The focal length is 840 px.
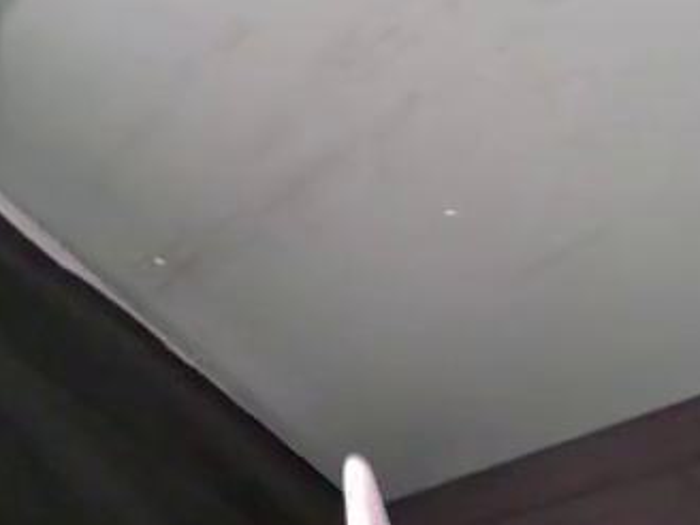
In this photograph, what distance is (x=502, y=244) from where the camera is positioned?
752 millimetres

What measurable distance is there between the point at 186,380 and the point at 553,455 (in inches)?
24.02

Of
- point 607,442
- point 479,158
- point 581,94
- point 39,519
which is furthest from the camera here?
point 39,519

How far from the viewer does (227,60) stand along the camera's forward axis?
73.1 centimetres

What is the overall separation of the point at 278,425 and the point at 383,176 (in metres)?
0.410

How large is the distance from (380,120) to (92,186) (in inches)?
13.59

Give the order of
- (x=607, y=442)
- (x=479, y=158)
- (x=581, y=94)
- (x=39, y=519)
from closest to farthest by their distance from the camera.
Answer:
(x=607, y=442) < (x=581, y=94) < (x=479, y=158) < (x=39, y=519)

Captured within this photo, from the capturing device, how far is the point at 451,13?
63.9 cm

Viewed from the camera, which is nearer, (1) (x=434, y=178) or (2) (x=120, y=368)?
(1) (x=434, y=178)

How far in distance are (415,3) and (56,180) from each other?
0.457 meters

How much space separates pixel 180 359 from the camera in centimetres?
98.5

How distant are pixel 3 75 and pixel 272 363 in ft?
1.365

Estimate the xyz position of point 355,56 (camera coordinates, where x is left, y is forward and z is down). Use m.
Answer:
(-0.004, 0.688, -0.167)

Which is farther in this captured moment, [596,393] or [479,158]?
[596,393]

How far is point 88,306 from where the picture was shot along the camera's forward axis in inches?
37.35

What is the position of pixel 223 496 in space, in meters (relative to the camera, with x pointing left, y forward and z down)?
(0.153, 1.005, 0.283)

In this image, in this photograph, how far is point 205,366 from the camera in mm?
1002

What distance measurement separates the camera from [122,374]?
3.151ft

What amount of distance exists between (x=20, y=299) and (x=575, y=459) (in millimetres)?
703

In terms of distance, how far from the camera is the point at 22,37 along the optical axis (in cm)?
79.2

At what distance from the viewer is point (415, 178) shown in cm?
74.2

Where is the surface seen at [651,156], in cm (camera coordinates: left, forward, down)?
(-23.4, 65.6, -8.2)

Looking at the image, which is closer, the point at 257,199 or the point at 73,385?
the point at 257,199
